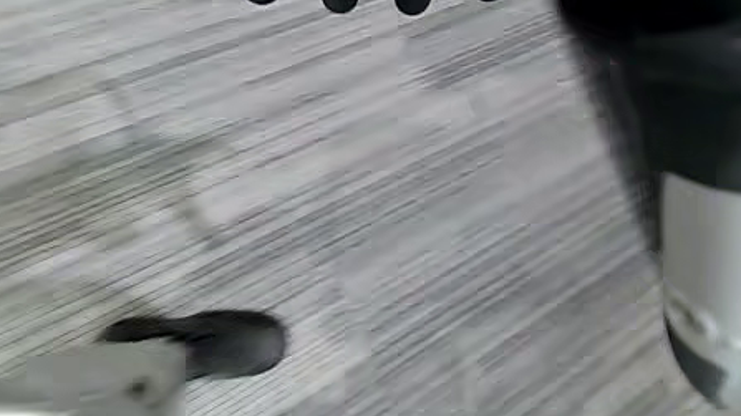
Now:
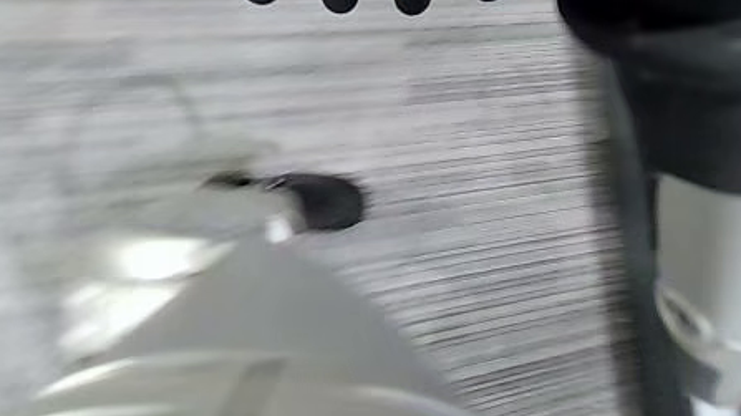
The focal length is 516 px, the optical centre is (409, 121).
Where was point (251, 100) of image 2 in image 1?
[309, 144]
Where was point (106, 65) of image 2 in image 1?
[172, 147]
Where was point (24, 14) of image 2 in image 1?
[80, 119]
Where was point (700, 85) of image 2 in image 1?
on the gripper
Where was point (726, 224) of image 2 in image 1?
on the gripper
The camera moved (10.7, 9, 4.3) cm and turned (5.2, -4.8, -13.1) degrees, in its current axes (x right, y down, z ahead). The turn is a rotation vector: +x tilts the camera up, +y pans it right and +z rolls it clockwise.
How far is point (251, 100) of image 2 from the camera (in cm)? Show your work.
Match in image 1: (309, 144)
Lens distortion: small
With the camera's turn undone = (309, 144) rotated by (-5.2, 4.8, 13.1) degrees = (345, 172)
Shift in x = 345 − 251 = 94 px
Pixels from centre = 345 − 409 = -64 px
Depth = (focal length × move right − pixels from centre × move ahead) / shift = (516 × 10.7 − (-64) × 4.3) / 94 = (5521.2 − (-275.2)) / 94 = 5796.4 / 94 = 61.7 cm
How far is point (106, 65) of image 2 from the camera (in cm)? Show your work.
Match in image 1: (172, 147)
Lens distortion: small
With the camera's turn undone = (172, 147) rotated by (-5.2, 4.8, 13.1) degrees = (216, 144)
Shift in x = 216 − 106 = 110 px
Pixels from centre = 216 − 409 = -193 px
Depth = (focal length × move right − pixels from centre × move ahead) / shift = (516 × 10.7 − (-193) × 4.3) / 110 = (5521.2 − (-829.9)) / 110 = 6351.1 / 110 = 57.7 cm
